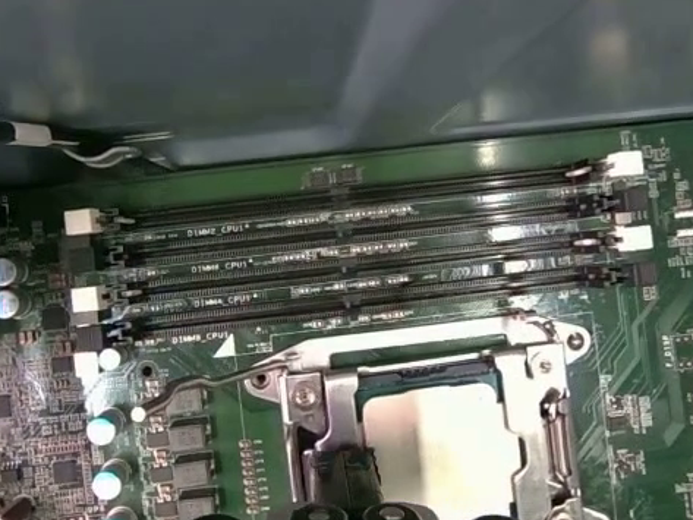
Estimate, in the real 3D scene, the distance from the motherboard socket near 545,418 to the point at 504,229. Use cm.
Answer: Around 5.6 centimeters
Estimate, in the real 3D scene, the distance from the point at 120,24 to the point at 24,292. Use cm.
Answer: Around 11.0 centimeters
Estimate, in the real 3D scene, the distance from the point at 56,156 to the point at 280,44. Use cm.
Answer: Around 7.6 centimeters
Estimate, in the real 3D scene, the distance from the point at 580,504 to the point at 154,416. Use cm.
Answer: Around 12.6 centimeters
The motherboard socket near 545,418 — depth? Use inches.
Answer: Around 6.8 inches
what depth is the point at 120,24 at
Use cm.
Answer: Around 7.8 centimeters
